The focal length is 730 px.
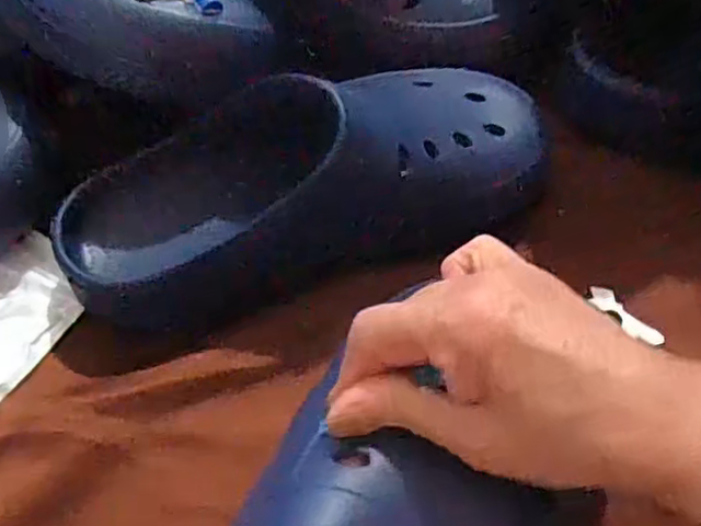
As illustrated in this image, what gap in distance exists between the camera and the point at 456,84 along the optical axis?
0.400 metres

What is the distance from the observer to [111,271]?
1.166ft

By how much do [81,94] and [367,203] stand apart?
0.153 m

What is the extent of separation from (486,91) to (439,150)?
5.9cm

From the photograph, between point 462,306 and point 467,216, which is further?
point 467,216

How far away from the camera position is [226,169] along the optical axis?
36.9 centimetres

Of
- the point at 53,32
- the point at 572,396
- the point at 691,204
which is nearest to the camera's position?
the point at 572,396

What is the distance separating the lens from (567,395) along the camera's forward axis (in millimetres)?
226

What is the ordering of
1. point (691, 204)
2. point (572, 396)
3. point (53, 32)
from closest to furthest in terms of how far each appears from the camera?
1. point (572, 396)
2. point (53, 32)
3. point (691, 204)

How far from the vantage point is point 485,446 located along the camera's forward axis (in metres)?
0.239

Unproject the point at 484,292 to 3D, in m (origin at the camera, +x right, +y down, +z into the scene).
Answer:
(0.044, 0.010, 0.243)

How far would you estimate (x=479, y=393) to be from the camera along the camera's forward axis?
0.766ft

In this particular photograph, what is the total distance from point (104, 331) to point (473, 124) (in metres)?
0.220

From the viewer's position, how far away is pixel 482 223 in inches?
15.02

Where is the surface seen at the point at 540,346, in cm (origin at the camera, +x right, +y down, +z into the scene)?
(5.8, 2.6, 22.8)

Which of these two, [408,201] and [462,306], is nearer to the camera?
[462,306]

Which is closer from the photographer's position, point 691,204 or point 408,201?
point 408,201

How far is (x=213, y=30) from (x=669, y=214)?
27.4 cm

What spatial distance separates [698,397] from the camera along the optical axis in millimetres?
230

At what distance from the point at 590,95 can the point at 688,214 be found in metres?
0.088

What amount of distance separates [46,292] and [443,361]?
0.237 m

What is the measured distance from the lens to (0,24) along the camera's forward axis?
0.350m

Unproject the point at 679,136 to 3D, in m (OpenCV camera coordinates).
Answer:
(0.186, -0.072, 0.424)
